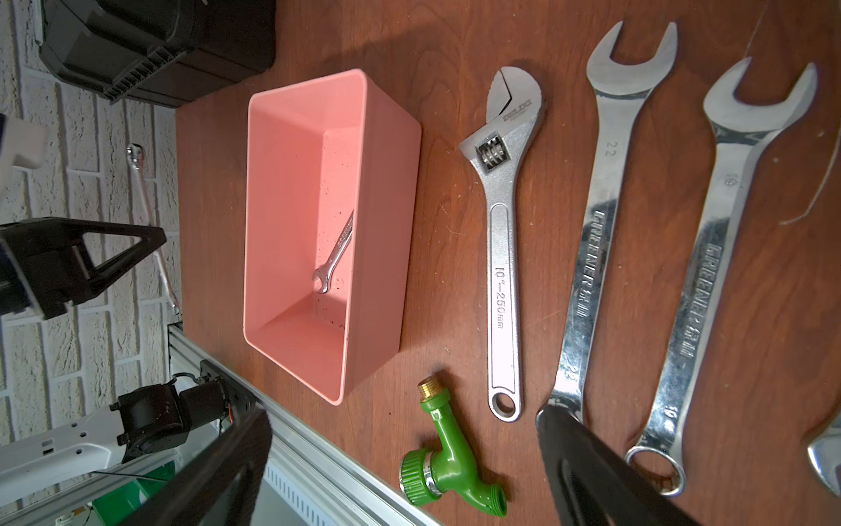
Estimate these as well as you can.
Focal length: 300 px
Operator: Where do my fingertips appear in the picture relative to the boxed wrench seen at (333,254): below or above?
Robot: Below.
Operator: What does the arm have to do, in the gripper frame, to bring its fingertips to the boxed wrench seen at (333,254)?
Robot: Left: 3.5 in, down: 2.3 in, forward: 9.5 in.
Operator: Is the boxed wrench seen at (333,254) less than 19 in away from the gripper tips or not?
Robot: Yes.
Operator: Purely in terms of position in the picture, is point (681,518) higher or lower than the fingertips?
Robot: Lower.
